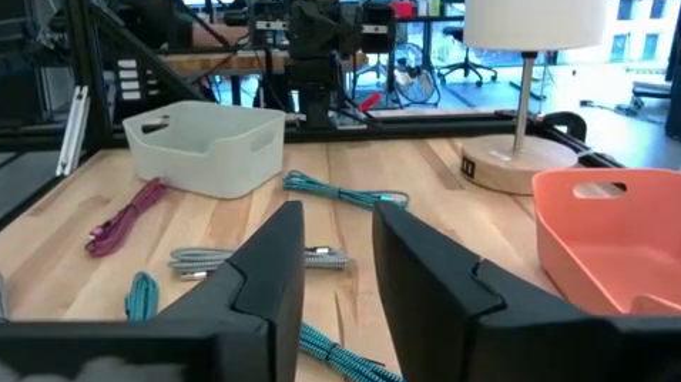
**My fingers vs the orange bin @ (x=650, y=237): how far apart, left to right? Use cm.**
30 to the right

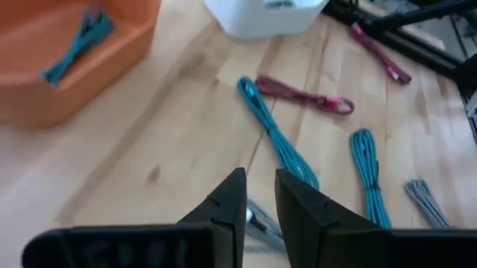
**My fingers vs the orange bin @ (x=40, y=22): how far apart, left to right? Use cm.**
24 to the left

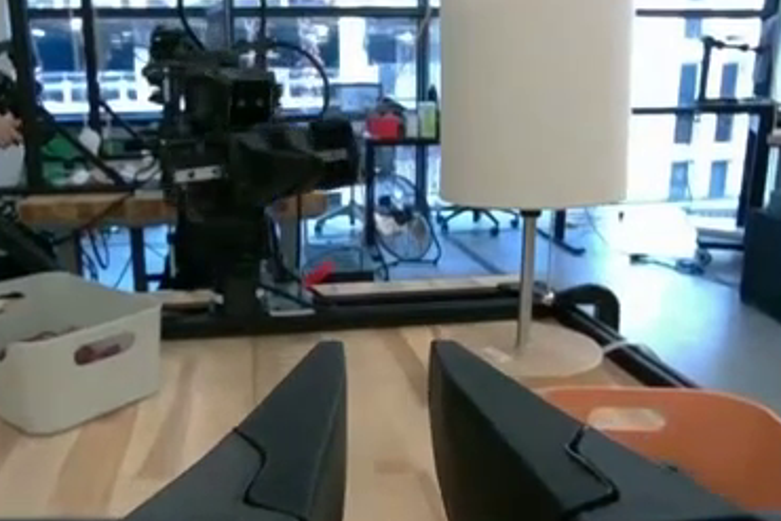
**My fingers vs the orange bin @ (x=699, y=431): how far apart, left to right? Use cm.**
21 to the right

